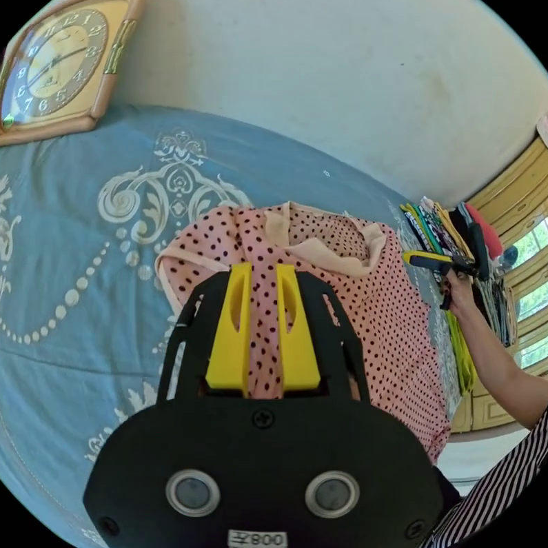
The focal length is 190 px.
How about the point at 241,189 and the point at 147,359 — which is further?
the point at 241,189

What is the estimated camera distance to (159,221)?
0.739 ft

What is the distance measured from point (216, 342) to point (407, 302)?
491mm

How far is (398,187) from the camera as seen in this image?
0.816m

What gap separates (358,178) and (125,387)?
0.781 meters

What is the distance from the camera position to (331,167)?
528mm

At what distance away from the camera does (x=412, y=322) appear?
0.396m

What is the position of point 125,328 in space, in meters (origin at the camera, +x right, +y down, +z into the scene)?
(-0.156, 0.058, 0.163)

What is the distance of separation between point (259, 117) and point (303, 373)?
23.50 inches

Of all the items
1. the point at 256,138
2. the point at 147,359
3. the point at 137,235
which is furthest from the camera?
the point at 256,138

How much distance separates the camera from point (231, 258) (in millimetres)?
231

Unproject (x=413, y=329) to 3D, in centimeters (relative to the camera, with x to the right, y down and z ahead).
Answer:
(33.9, 13.1, 38.9)

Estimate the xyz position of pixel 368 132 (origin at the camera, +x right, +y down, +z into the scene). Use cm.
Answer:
(33.5, -48.5, 52.3)

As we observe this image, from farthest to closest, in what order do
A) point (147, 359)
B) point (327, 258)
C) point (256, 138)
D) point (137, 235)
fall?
1. point (256, 138)
2. point (327, 258)
3. point (137, 235)
4. point (147, 359)

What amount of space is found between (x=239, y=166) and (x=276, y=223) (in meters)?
0.153

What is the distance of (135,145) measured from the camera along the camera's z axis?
0.248m

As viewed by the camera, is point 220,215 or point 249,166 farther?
point 249,166

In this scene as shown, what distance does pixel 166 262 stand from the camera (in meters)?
0.200

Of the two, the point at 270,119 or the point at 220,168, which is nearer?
the point at 220,168

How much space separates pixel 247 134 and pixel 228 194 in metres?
0.241

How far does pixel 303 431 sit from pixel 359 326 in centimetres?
30.2

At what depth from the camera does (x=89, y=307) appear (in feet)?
0.489

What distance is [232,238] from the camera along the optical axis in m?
0.242
